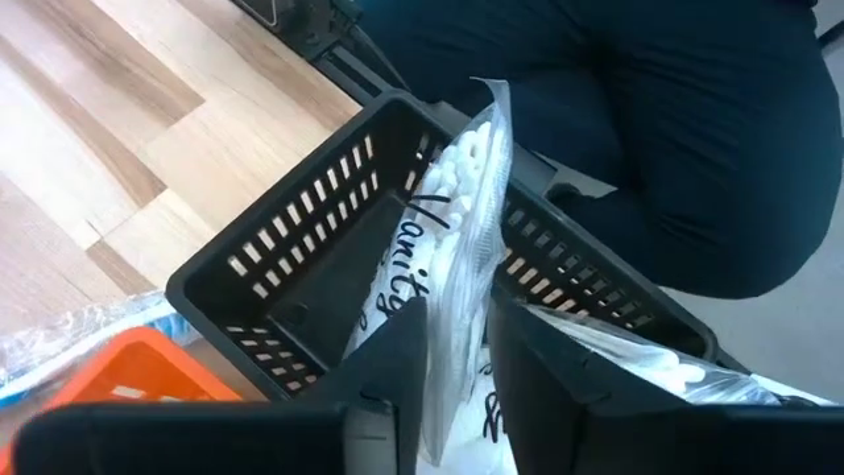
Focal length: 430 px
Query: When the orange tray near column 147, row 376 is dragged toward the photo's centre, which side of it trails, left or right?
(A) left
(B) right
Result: A
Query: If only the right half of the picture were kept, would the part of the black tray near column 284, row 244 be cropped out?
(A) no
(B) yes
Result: B
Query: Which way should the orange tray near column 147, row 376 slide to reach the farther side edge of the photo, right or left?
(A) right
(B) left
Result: A
